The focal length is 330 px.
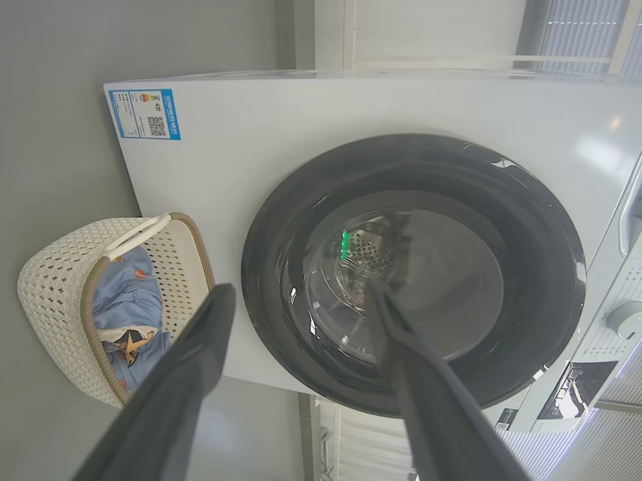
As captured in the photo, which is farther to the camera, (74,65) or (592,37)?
(592,37)

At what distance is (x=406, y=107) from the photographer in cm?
36.2

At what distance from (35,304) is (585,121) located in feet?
2.004

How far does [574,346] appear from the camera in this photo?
47.8 cm

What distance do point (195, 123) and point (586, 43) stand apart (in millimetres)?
1009

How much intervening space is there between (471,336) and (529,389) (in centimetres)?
14.1

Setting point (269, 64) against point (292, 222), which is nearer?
point (292, 222)

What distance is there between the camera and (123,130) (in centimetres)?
44.2

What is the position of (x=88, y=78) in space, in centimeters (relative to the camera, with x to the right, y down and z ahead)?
(-30.9, -21.6, 41.6)

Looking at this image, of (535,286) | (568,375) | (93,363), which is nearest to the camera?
(93,363)

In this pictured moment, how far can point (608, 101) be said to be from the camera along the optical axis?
32.0 centimetres

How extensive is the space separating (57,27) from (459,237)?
1.871 ft

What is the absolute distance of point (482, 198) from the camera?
0.388m

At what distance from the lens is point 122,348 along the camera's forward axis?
42.7cm

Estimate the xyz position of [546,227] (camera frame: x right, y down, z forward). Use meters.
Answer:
(0.252, -0.014, 0.375)

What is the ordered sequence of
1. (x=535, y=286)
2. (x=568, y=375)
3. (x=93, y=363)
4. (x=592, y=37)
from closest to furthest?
(x=93, y=363), (x=535, y=286), (x=568, y=375), (x=592, y=37)

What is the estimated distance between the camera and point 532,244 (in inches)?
15.65

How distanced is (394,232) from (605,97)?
277 millimetres

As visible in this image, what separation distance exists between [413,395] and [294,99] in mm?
368

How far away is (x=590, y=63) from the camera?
0.844 m

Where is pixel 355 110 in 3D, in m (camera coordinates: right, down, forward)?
(0.039, -0.147, 0.373)

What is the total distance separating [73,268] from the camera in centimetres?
34.3

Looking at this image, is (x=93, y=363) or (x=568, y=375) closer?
(x=93, y=363)
